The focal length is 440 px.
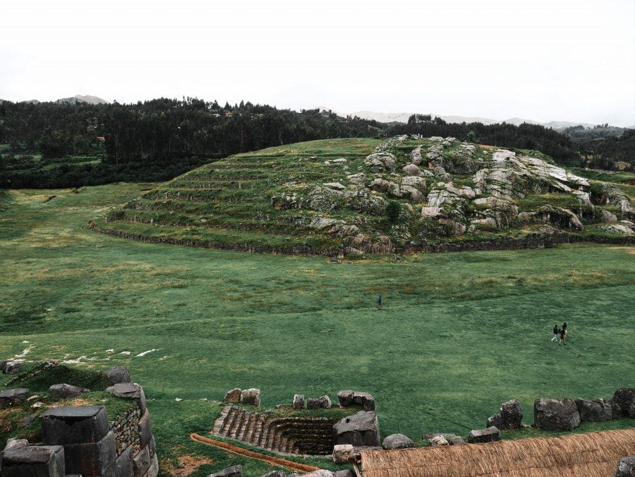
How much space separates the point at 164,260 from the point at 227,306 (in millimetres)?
22216

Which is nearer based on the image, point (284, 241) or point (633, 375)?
point (633, 375)

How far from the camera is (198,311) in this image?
37.3 metres

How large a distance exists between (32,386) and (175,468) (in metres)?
8.21

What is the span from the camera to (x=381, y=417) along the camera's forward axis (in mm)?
20016

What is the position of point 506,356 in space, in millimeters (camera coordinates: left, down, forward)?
(-11880, 7428, 27578)

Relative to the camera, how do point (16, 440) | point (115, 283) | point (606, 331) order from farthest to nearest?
point (115, 283) → point (606, 331) → point (16, 440)

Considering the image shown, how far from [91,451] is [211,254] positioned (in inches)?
1971

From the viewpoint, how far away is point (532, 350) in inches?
1123

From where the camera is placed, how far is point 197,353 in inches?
1113

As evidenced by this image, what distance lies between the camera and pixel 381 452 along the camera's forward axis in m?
14.3

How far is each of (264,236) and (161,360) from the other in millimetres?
40257

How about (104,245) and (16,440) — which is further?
(104,245)

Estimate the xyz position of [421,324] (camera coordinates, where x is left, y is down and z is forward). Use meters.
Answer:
(-7.97, 6.62, 33.75)

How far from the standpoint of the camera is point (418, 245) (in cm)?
6272

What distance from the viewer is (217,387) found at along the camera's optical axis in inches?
915

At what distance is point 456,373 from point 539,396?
437cm

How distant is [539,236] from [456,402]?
2077 inches

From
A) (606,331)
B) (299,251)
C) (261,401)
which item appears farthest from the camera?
(299,251)

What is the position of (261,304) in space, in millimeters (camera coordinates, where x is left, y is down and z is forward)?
(4906, 5865, 38875)

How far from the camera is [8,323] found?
34625mm

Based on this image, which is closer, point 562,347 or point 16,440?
point 16,440

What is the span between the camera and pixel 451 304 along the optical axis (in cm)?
3875
